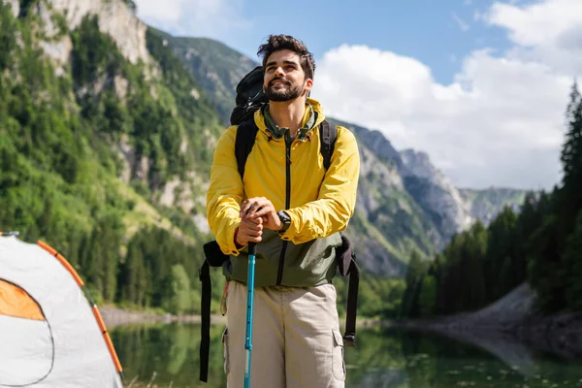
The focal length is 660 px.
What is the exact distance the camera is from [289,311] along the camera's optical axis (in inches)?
171

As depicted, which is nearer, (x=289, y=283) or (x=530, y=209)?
(x=289, y=283)

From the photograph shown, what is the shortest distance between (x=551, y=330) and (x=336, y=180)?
5410cm

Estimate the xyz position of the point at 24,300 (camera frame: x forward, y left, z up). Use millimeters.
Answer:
(10203, 4108, -1639)

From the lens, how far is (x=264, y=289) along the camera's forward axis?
173 inches

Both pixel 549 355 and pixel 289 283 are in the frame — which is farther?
pixel 549 355

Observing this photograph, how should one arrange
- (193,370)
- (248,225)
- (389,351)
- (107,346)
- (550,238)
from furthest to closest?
1. (550,238)
2. (389,351)
3. (193,370)
4. (107,346)
5. (248,225)

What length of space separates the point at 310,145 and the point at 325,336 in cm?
130

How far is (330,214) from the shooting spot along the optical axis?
4.23 m

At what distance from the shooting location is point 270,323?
4371 mm

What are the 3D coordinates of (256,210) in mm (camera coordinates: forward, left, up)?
(3918, 204, -101)

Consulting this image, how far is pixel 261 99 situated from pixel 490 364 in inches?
1085

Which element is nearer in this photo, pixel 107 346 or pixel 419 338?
pixel 107 346

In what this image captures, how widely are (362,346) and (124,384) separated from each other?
3058 centimetres

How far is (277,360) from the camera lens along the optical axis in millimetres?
4367

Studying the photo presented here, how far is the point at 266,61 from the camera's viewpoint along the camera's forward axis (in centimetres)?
474

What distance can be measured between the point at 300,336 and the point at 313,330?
3.9 inches

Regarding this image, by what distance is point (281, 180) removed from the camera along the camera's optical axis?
4.50 metres

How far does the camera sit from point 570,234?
52781 millimetres

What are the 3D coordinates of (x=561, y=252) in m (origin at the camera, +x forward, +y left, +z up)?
(54.88, -22.41, -4.87)

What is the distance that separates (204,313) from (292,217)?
1.33 m

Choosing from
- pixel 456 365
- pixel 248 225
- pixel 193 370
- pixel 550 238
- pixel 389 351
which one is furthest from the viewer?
pixel 550 238

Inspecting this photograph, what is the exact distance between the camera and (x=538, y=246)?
55844 millimetres
